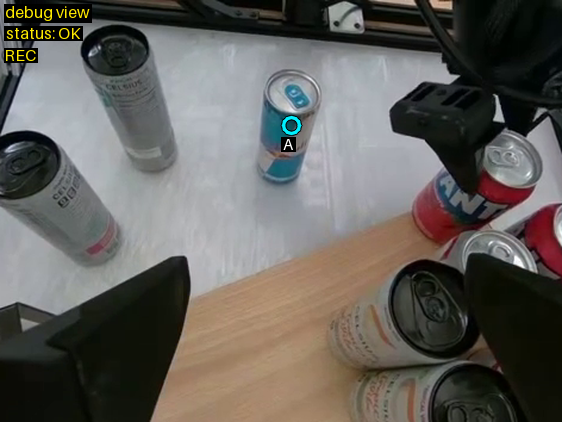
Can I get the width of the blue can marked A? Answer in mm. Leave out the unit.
49

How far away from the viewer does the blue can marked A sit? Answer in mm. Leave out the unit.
352

